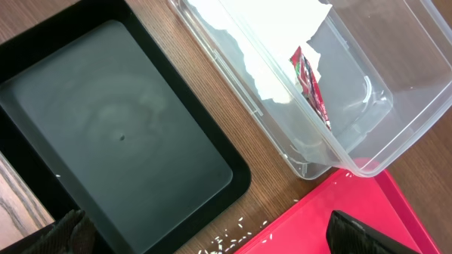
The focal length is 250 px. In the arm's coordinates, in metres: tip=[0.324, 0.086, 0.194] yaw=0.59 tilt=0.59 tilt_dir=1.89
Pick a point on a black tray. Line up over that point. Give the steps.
Black tray: at (123, 154)
Going straight down, the gripper lands at: (179, 182)
Error right in the picture ≈ -0.066 m
Error up in the picture ≈ 0.032 m
Picture right, in the arm's axes = (cos(yaw), sin(yaw)) = (cos(0.59), sin(0.59)) = (0.831, 0.556)
Picture up, in the arm's axes = (-sin(yaw), cos(yaw)) = (-0.556, 0.831)
Move = error right × picture right + error up × picture up = -0.066 × (0.831, 0.556) + 0.032 × (-0.556, 0.831) = (-0.073, -0.010) m
New position = tip + move = (0.324, 0.086) + (-0.073, -0.010) = (0.251, 0.076) m
Distance to move = √((-0.073)² + (-0.010)²) = 0.074 m
Lined up to begin with (within 0.02 m)? 0.074 ≥ 0.02, so no
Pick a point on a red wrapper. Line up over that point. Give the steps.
Red wrapper: at (306, 79)
Going straight down, the gripper lands at: (179, 182)
Error right in the picture ≈ 0.137 m
Error up in the picture ≈ 0.120 m
Picture right, in the arm's axes = (cos(yaw), sin(yaw)) = (cos(0.59), sin(0.59)) = (0.831, 0.556)
Picture up, in the arm's axes = (-sin(yaw), cos(yaw)) = (-0.556, 0.831)
Move = error right × picture right + error up × picture up = 0.137 × (0.831, 0.556) + 0.120 × (-0.556, 0.831) = (0.047, 0.176) m
New position = tip + move = (0.324, 0.086) + (0.047, 0.176) = (0.371, 0.262) m
Distance to move = √(0.047² + 0.176²) = 0.182 m
Lined up to begin with (within 0.02 m)? 0.182 ≥ 0.02, so no
